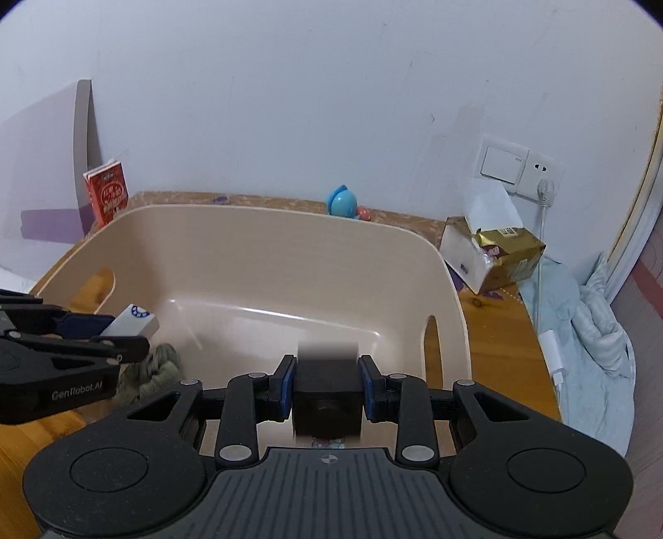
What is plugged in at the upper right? It is a white plug with a cable, in a wall socket.
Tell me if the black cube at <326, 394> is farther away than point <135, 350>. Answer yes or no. no
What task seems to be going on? Moving small items with robot grippers at a plastic tub
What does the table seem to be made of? The table seems to be made of wood.
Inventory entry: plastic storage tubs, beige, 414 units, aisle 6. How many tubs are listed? The entry lists 414 units.
